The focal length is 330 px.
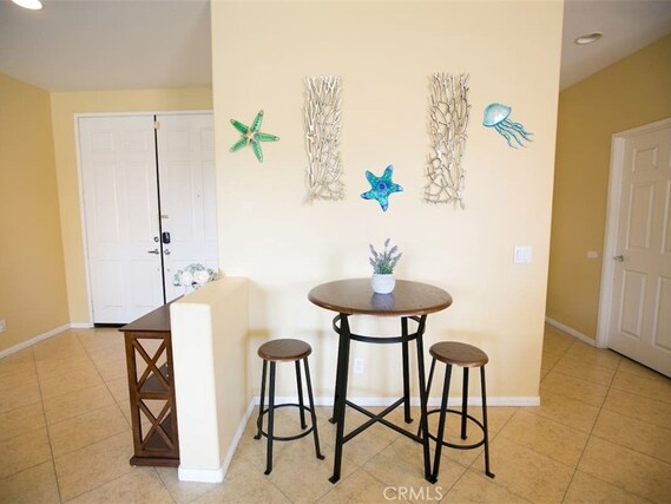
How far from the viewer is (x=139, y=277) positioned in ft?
12.4

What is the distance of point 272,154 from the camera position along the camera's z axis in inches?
87.2

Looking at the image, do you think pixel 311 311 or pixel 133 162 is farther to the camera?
pixel 133 162

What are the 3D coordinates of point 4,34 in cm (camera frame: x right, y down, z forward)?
(-258, -169, 241)

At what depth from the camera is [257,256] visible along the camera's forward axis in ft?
7.49

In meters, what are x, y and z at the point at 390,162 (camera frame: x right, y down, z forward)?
(0.37, -0.61, 2.24)

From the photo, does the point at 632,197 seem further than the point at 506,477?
Yes

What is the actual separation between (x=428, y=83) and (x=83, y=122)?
12.4ft

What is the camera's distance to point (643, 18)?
251 cm

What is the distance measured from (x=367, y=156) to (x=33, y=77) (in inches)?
139

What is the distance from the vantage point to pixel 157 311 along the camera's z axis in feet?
6.44

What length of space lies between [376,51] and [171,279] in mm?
3179

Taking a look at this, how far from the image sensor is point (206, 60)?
2919mm

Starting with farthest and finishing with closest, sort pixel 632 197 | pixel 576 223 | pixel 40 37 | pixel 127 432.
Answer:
pixel 576 223 > pixel 632 197 > pixel 40 37 > pixel 127 432

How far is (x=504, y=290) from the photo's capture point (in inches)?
92.7

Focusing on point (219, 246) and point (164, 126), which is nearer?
point (219, 246)

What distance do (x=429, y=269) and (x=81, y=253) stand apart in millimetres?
3936

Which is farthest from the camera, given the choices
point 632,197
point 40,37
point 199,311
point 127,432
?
point 632,197

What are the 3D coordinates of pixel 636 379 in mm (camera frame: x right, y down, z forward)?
(2490, 1058, 2851)

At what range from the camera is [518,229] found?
231 centimetres

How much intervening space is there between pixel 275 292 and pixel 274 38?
5.58ft

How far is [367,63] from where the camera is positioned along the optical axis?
2.18 meters

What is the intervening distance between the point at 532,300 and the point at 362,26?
218 centimetres
